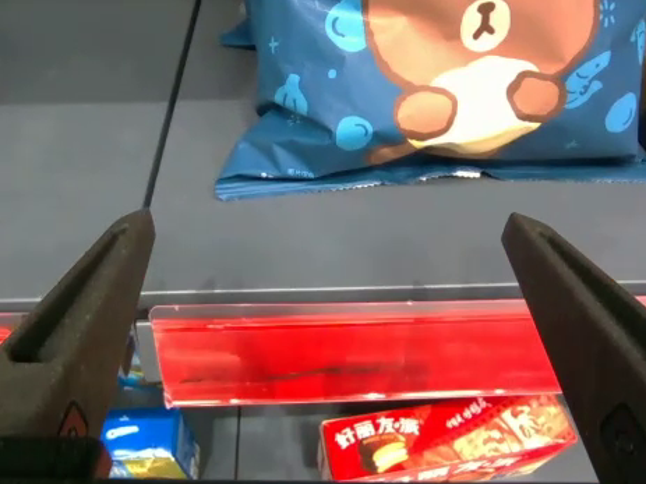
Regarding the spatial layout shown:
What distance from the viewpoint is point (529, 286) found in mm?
115

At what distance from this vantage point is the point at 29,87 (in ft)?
0.881

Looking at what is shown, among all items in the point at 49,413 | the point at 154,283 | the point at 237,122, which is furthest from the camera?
the point at 237,122

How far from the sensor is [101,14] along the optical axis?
32.9cm

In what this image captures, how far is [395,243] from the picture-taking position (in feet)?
0.641

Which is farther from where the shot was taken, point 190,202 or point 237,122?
point 237,122

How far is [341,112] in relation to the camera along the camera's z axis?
183 mm

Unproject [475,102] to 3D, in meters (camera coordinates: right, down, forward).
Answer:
(0.059, -0.055, 0.181)

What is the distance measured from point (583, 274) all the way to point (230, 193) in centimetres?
14.9

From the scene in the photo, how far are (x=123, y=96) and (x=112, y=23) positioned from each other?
0.100 metres

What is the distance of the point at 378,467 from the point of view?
43.2 cm

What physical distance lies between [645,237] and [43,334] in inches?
8.96

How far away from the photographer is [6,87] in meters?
0.268

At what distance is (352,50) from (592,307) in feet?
0.418

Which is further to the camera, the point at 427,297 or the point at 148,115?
the point at 148,115

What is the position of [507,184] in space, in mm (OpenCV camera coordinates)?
(88, -28, 223)

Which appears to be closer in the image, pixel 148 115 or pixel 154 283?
pixel 154 283

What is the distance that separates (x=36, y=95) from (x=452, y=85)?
23.8cm

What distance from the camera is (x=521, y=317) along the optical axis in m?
0.178

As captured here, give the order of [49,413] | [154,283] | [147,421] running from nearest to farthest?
[49,413] → [154,283] → [147,421]

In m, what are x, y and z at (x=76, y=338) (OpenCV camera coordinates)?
(-0.043, 0.017, 0.078)

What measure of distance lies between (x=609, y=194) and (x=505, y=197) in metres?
0.050

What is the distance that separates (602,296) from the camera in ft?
0.313
